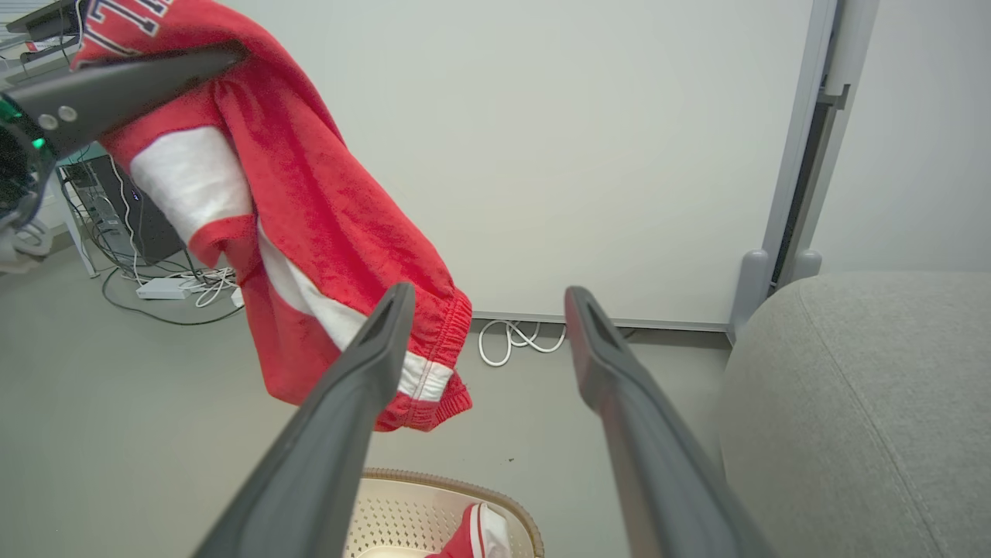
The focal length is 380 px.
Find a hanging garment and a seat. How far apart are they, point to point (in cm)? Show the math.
Hanging garment: pixel (310, 233), depth ≈ 15.3 cm
Seat: pixel (867, 387), depth ≈ 26.0 cm
Difference in the image plane ≈ 35.9 cm
Depth difference = 26.0 - 15.3 = 10.7 cm
Straight-line distance = √(difference in the image plane² + depth difference²) = √(35.9² + 10.7²) = 37.5 cm
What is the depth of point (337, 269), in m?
0.16
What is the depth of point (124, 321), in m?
1.15
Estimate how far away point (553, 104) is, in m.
0.59
